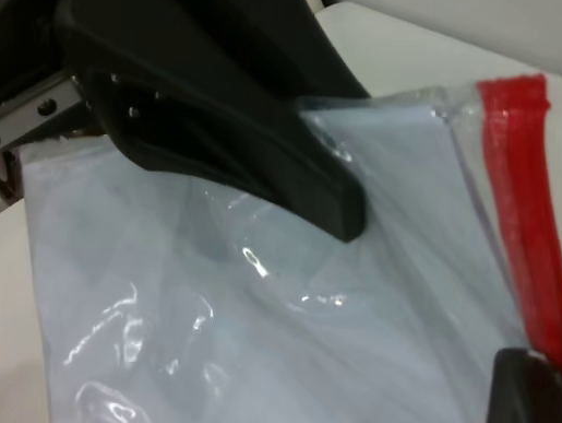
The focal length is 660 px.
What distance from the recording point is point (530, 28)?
46.8cm

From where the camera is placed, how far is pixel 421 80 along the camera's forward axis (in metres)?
0.484

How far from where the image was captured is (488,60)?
0.462 metres

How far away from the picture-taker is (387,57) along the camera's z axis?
533 millimetres

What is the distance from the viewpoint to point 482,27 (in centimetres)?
51.1

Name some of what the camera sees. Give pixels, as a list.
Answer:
- red zipper strip [526, 200]

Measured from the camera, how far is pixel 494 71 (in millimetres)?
448

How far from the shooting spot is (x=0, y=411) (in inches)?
16.05

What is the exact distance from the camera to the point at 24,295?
0.486 metres
